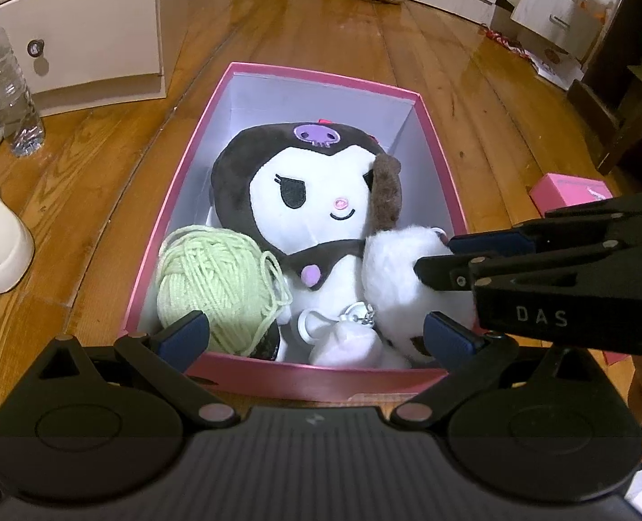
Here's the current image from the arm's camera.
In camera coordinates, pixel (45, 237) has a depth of 26.2 centimetres.
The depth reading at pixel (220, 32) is 54.7 centimetres.
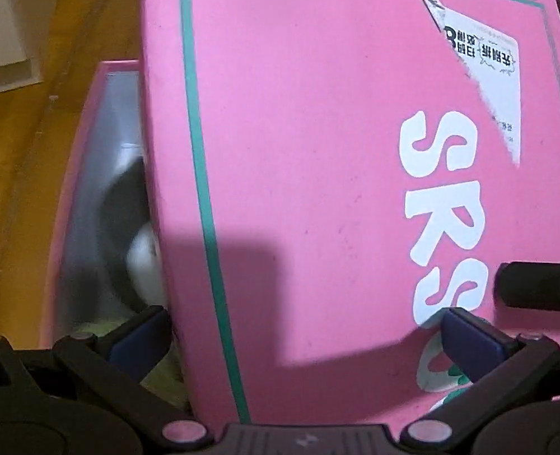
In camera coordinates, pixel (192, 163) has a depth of 11.3 centimetres.
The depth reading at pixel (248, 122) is 11.6 centimetres.
